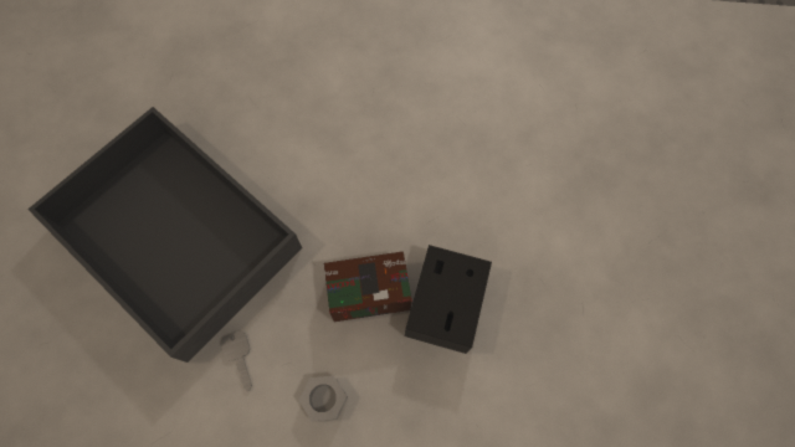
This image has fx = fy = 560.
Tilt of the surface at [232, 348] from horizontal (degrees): 0
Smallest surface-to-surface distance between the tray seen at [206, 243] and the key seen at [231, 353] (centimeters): 0.7
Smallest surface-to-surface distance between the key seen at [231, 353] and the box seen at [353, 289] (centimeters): 7.1
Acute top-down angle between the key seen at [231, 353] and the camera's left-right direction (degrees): 68
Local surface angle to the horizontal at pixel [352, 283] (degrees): 0
